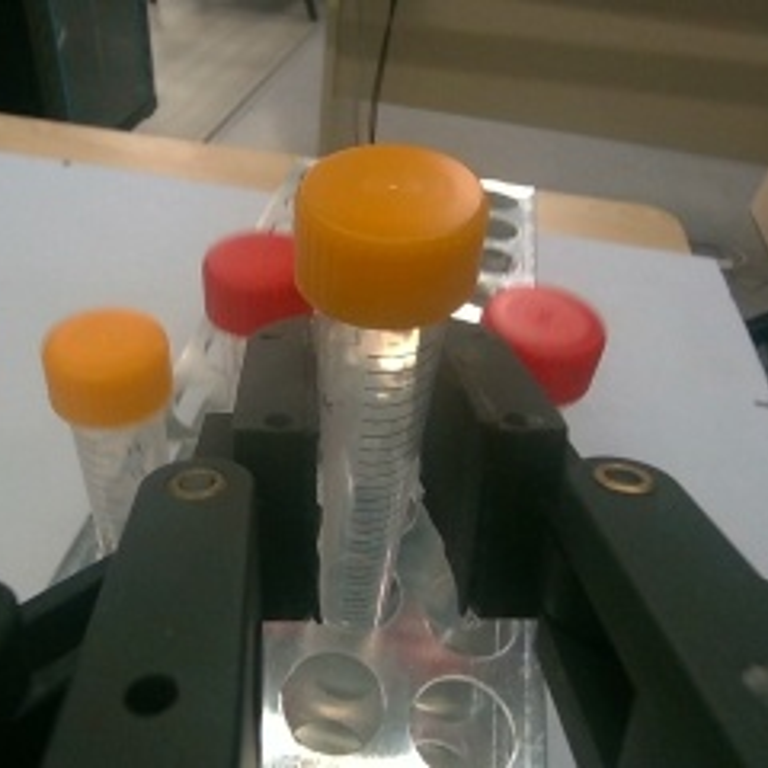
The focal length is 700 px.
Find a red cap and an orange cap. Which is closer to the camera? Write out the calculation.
Red cap: pixel (539, 318), depth ≈ 11.6 cm
Orange cap: pixel (392, 209), depth ≈ 6.5 cm
Depths: 6.5 < 11.6
Answer: orange cap
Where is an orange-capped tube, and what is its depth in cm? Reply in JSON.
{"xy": [107, 347], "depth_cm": 11.4}
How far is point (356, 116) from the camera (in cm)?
153.2
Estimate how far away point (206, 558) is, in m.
0.062
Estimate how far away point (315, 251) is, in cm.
6.7
